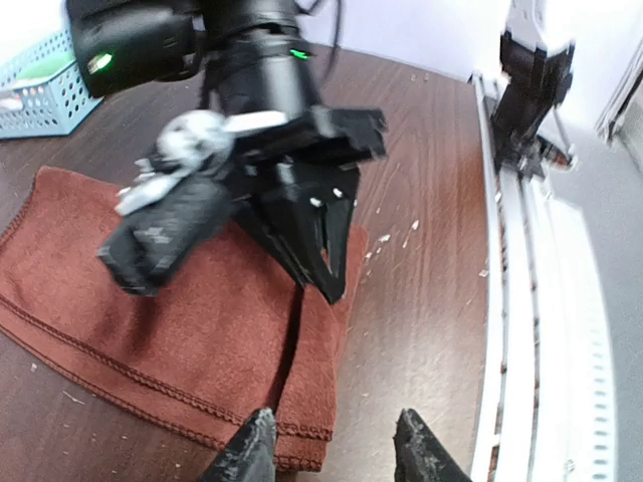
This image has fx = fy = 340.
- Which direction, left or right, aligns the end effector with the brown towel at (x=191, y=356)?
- left
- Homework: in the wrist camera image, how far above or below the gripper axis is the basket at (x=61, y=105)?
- up 12.3 cm
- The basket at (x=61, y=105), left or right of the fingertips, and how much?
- left 31.2 cm
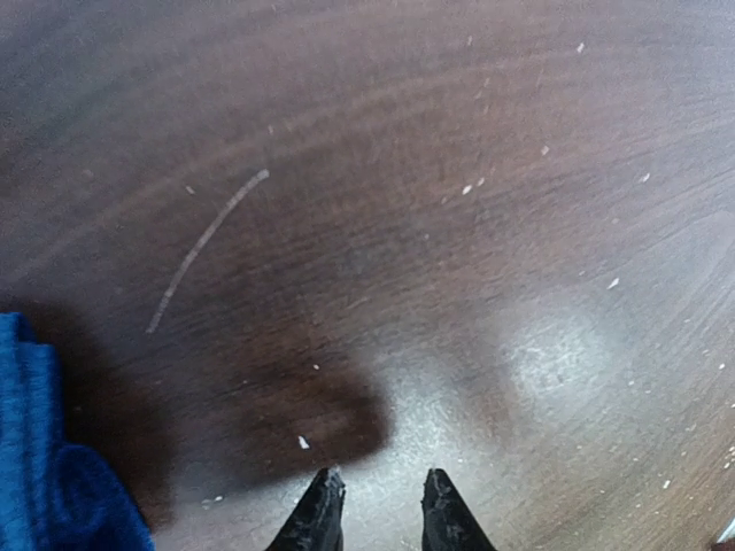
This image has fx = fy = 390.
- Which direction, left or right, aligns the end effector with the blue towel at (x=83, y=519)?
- left
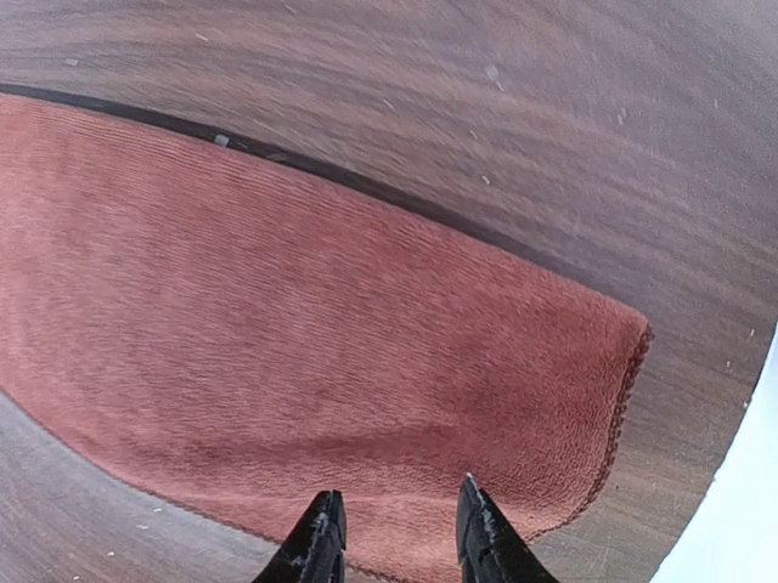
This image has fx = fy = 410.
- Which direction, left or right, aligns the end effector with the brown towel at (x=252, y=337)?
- left
